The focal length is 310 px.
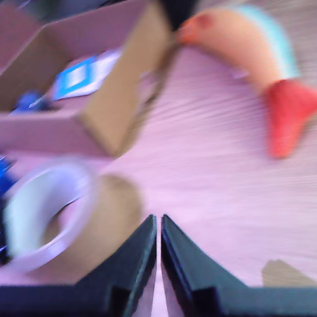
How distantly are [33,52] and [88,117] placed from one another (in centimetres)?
24.1

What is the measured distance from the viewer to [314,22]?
0.338 metres

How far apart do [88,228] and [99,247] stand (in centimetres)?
2.3

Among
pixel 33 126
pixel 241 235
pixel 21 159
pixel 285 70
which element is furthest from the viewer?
pixel 21 159

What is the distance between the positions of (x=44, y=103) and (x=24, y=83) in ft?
0.199

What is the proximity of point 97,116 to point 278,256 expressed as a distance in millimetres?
193

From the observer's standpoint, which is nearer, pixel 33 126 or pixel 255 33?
pixel 255 33

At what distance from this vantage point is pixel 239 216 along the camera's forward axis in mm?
234

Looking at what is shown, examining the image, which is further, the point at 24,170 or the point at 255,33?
the point at 24,170

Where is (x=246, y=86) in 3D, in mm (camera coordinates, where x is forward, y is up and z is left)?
(320, 74, -90)

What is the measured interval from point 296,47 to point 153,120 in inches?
6.57

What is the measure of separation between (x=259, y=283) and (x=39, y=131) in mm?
268

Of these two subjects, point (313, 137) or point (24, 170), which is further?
point (24, 170)

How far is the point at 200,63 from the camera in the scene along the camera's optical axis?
0.374 meters

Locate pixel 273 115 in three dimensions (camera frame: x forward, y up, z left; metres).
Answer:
(0.259, 0.036, -0.096)

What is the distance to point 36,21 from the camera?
491 mm

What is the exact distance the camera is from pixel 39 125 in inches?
12.96

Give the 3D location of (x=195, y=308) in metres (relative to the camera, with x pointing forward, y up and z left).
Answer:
(0.070, -0.034, -0.008)

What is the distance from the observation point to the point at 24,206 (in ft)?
0.898

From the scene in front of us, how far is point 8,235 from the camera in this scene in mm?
241

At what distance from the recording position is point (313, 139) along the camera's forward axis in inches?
9.85

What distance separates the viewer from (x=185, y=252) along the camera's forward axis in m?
0.096

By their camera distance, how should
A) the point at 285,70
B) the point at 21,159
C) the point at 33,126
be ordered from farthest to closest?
the point at 21,159 → the point at 33,126 → the point at 285,70
